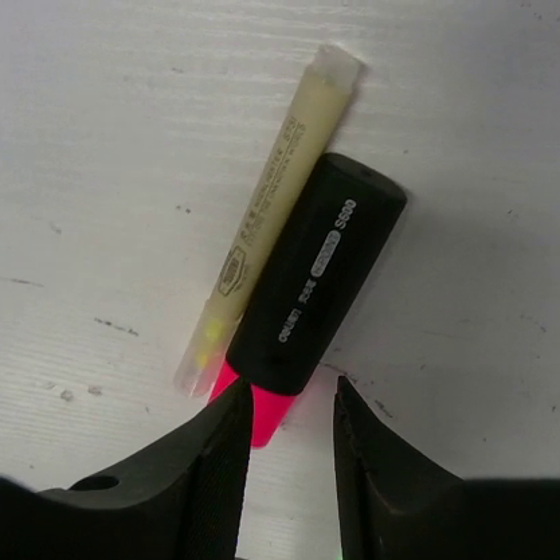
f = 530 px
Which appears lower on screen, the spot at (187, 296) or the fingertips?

the fingertips

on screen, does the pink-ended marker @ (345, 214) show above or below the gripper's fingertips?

above

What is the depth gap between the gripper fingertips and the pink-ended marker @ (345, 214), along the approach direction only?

~2.2 centimeters

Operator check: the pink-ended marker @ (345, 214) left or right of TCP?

right

